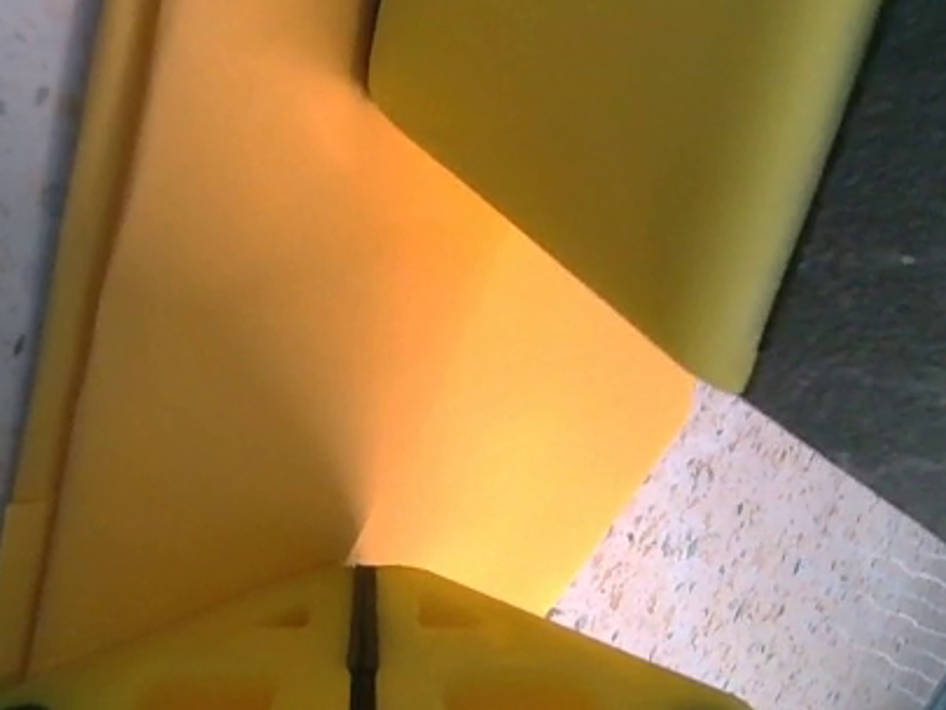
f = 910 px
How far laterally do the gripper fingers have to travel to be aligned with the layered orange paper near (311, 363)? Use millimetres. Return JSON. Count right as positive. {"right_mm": -5}
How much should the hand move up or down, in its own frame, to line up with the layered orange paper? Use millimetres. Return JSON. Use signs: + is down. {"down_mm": -28}
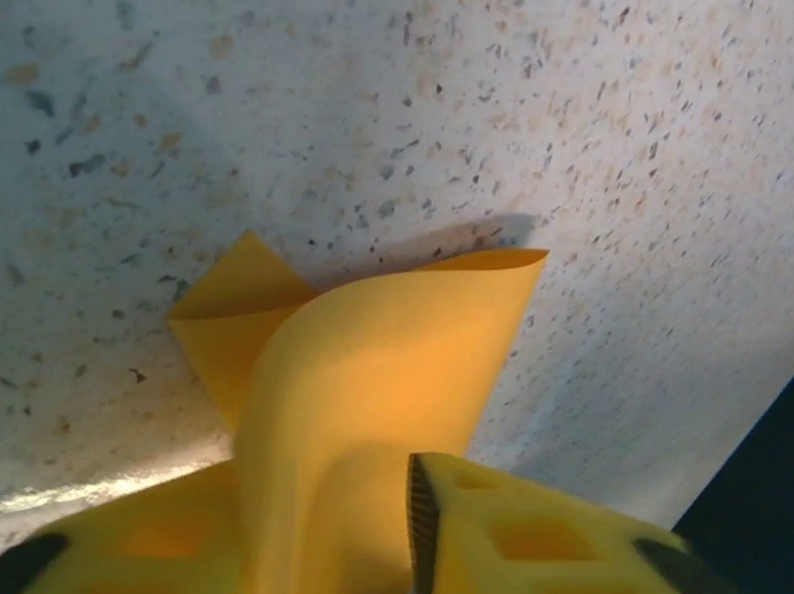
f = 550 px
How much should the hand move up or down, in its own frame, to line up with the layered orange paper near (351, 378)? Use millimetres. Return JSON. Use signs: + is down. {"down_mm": -13}
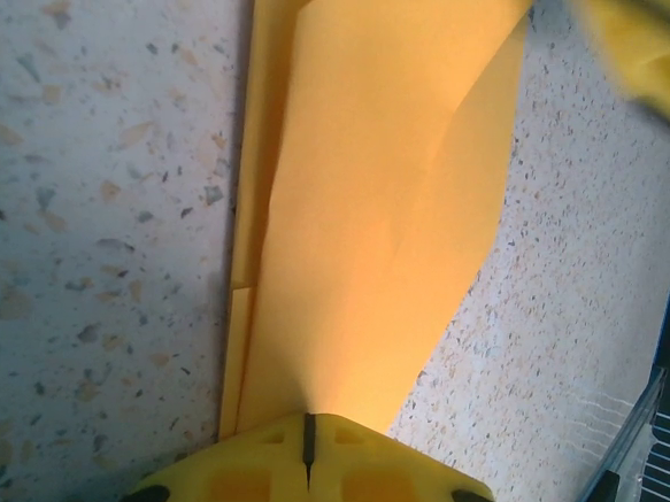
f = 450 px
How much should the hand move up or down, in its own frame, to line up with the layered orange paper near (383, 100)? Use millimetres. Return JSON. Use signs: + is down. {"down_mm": -64}
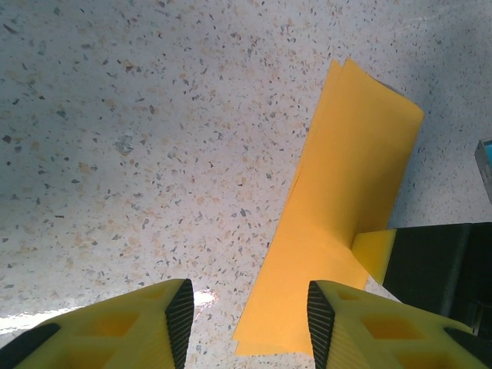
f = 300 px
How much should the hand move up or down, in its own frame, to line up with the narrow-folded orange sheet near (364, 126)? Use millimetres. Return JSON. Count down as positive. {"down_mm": -10}
